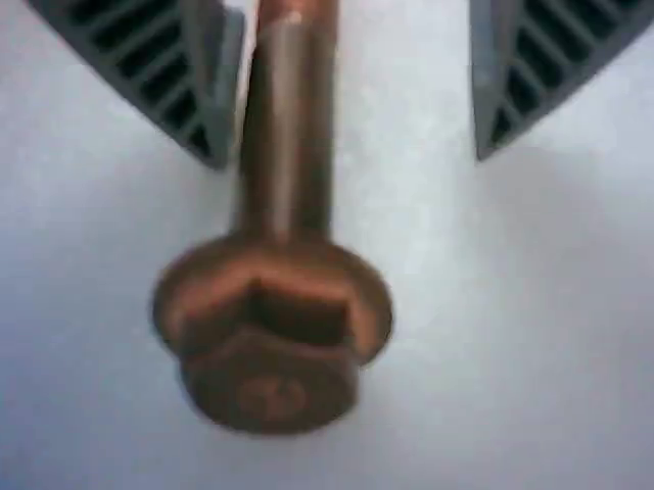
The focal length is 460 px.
What's the distance from my viewpoint to pixel (x=349, y=124)? Answer in a sentence.

The photo places pixel (x=349, y=124) at a depth of 11.3 centimeters.

